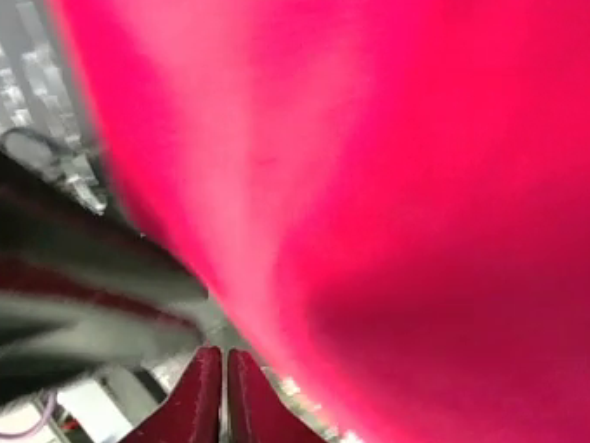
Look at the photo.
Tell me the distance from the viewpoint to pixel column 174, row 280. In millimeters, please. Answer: 198 millimeters.
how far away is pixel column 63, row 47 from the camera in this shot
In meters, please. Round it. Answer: 0.22 meters.
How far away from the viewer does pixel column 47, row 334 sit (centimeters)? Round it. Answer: 17 centimeters.
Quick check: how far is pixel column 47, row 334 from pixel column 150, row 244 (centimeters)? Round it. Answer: 4 centimeters.
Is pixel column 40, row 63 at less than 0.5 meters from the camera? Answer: Yes.
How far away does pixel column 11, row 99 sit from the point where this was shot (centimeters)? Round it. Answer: 30 centimeters.
